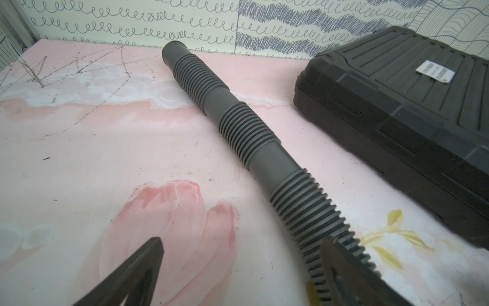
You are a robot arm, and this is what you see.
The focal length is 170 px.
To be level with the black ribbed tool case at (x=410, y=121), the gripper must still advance 10.5 cm.
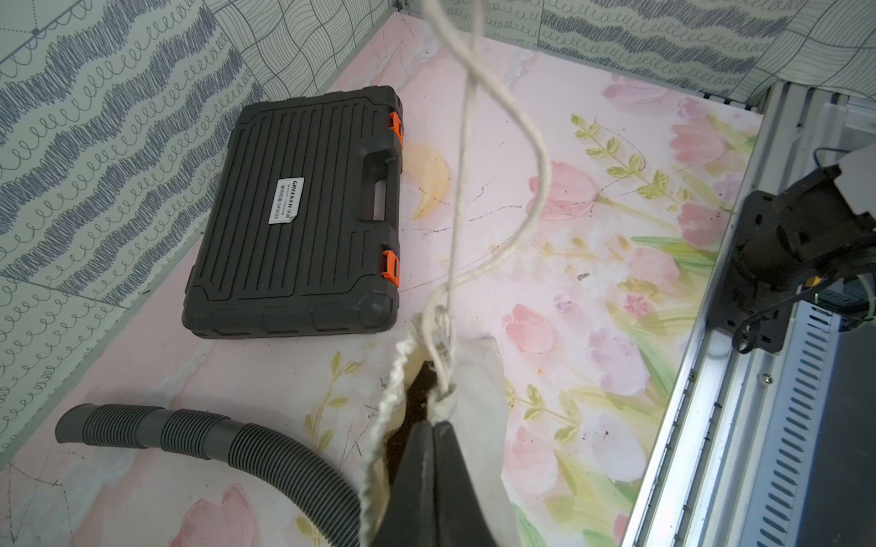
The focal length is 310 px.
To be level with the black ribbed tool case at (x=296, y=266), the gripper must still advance 28.7 cm.
